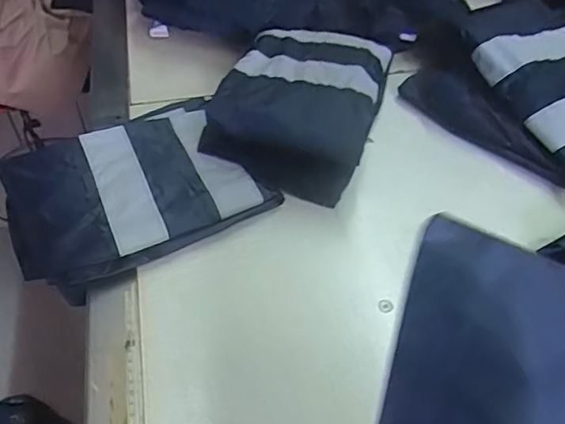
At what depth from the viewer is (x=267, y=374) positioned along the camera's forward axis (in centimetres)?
49.8

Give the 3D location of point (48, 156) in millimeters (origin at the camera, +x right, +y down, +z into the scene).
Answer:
(-259, -62, 604)

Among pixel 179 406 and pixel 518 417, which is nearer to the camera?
pixel 518 417

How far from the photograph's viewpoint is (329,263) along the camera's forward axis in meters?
0.58

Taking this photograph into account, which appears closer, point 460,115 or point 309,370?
point 309,370

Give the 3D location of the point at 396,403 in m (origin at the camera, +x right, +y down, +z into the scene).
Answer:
(0.057, 0.095, 0.272)

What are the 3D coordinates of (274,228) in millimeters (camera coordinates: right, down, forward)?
(-8, 18, 597)

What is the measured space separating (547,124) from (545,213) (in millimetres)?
107

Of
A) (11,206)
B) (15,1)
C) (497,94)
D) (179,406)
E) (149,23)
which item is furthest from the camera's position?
(15,1)

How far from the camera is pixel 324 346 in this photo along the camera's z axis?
1.694 feet

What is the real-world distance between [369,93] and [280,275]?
9.56 inches

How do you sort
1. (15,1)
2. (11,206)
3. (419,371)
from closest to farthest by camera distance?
(419,371)
(11,206)
(15,1)

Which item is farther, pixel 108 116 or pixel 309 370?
pixel 108 116

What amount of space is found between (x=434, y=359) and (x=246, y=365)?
0.27 meters

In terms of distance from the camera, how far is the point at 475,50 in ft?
2.27

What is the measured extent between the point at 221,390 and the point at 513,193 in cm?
41.2

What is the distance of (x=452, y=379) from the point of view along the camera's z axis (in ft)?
0.86

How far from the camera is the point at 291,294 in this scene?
55.2 cm

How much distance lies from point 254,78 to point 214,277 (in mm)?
242

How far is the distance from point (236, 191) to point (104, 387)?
23.5cm

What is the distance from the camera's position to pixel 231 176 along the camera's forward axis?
0.60 metres

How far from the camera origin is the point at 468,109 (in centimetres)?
69.9

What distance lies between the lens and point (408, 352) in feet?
0.91
